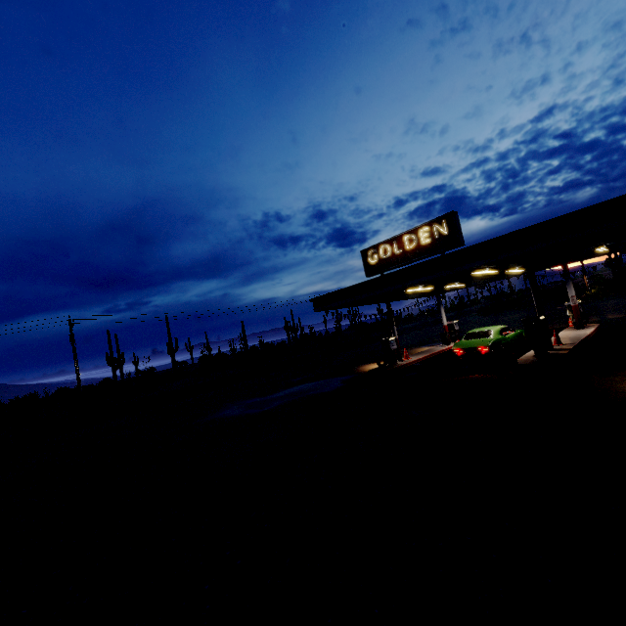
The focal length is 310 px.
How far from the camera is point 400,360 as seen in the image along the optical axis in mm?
18406

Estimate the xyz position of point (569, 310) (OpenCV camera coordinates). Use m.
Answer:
(14.62, -0.14, 17.83)

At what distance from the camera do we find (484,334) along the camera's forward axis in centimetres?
1430

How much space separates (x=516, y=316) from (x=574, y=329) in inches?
677

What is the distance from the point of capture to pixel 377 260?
16938 mm

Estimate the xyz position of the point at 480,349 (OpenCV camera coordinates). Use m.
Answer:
(7.22, 1.58, 13.48)

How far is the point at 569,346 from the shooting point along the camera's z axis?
13.1 m

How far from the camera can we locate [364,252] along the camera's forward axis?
57.5ft

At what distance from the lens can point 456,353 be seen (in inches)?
561

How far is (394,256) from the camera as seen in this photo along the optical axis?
16.1 m

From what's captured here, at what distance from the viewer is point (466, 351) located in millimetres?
13953

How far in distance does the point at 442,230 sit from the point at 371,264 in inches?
167

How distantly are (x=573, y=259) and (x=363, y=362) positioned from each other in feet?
47.8

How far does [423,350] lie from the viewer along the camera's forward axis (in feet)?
76.1

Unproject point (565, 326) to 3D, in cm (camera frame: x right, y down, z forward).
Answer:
(1720, 90, 2130)
